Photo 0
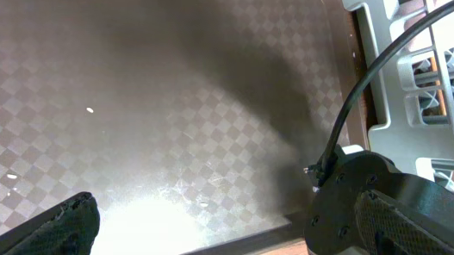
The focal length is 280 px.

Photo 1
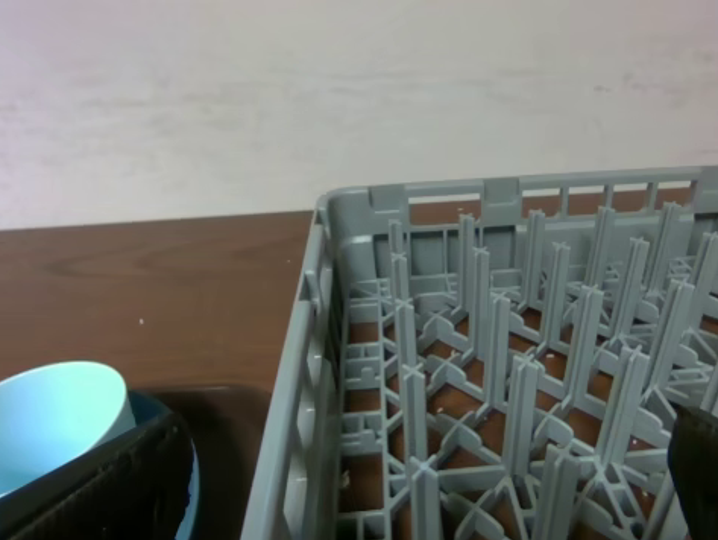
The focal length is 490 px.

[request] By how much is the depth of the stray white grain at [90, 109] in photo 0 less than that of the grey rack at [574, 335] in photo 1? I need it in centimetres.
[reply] 5.4 cm
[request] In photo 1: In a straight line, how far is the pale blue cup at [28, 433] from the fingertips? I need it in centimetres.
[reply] 23.1 cm
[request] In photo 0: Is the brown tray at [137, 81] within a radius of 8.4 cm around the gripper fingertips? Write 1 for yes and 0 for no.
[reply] 0
